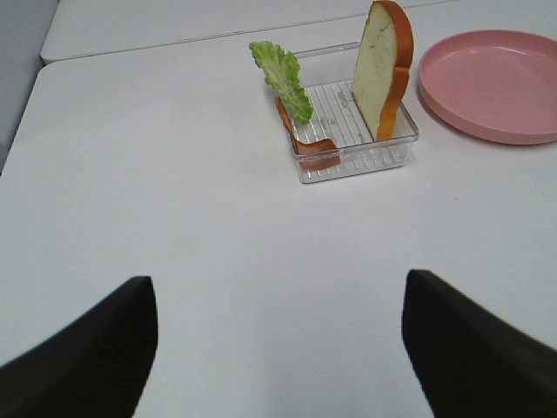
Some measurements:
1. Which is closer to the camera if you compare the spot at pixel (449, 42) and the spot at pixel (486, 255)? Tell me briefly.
The spot at pixel (486, 255) is closer.
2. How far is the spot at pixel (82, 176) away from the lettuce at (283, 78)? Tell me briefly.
That's roughly 10.5 inches.
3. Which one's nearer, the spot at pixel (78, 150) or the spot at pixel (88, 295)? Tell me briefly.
The spot at pixel (88, 295) is nearer the lens.
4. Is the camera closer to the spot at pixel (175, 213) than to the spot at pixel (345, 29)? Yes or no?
Yes
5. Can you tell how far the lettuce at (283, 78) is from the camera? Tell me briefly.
About 21.0 inches.
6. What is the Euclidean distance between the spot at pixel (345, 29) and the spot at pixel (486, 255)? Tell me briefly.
Close to 16.9 inches.
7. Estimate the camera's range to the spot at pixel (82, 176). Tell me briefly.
19.9 inches, roughly.
